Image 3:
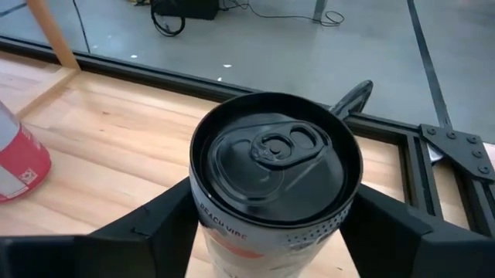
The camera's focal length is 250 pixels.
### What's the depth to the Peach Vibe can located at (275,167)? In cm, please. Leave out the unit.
8

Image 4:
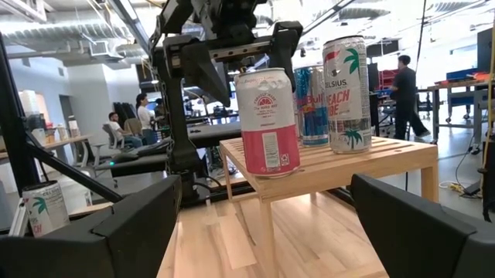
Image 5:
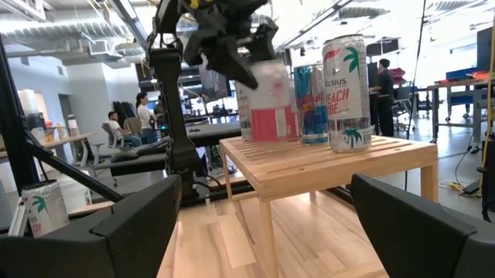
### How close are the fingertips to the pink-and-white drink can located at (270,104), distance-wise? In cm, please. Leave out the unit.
26

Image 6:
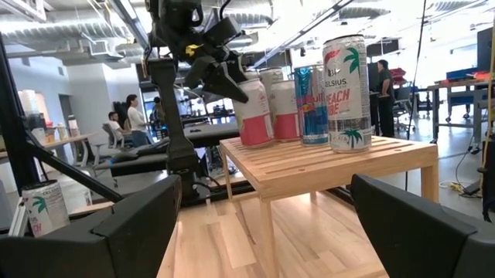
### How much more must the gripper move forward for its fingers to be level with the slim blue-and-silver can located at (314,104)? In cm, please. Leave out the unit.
31

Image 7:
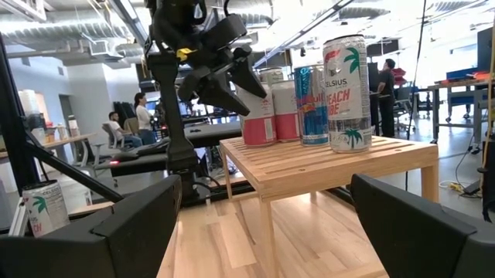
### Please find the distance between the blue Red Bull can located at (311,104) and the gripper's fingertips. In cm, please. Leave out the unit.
33

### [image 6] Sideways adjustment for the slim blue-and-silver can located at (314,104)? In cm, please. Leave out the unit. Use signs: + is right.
+10

